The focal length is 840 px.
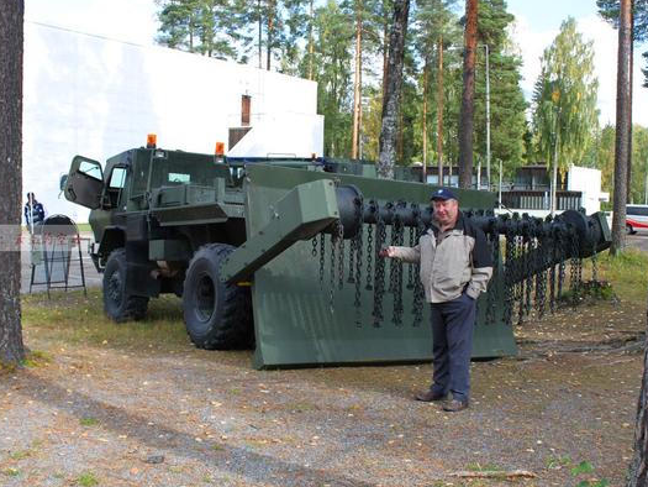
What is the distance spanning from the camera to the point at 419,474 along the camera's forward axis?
4513mm

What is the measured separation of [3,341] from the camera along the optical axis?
652cm

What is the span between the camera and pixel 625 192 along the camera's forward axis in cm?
1951

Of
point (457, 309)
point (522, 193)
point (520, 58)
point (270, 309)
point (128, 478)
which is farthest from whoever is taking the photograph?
point (522, 193)

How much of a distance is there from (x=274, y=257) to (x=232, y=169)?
3.66 m

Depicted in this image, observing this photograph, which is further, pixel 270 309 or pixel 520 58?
pixel 520 58

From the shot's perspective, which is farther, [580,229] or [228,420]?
[580,229]

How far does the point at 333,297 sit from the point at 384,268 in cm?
53

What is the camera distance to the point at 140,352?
8193 mm

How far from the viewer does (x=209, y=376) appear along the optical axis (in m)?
6.93

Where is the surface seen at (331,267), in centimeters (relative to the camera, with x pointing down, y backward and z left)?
(21, -741, -7)

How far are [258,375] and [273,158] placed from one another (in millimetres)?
4062

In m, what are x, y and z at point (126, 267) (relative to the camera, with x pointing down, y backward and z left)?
(0.29, -10.10, 2.36)

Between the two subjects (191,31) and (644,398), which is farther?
(191,31)

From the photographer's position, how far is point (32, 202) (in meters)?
23.3

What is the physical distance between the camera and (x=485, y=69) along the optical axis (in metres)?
44.2

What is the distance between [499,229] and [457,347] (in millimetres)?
1847

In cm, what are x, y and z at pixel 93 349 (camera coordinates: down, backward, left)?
(102, -823, 224)

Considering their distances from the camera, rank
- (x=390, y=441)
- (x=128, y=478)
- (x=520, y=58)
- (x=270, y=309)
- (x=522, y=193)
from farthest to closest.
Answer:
(x=522, y=193) → (x=520, y=58) → (x=270, y=309) → (x=390, y=441) → (x=128, y=478)

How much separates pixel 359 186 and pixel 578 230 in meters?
2.37

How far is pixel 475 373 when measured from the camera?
24.9 feet

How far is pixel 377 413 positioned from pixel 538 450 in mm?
1245

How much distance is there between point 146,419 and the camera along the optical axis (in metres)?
5.45
